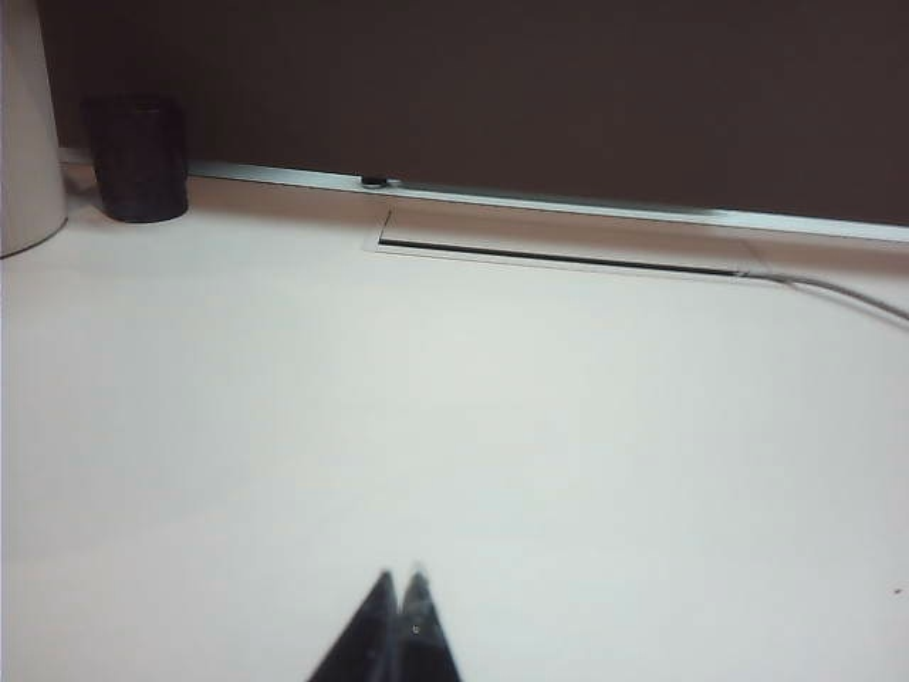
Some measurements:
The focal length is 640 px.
Length of the black cup at pixel (139, 158)?
11.1 centimeters

Find the distance between the black cup at pixel (139, 158) and the white cylinder at pixel (26, 128).
9.1 centimeters

Depth reading at the white cylinder at pixel (26, 128)?
50.0 centimeters

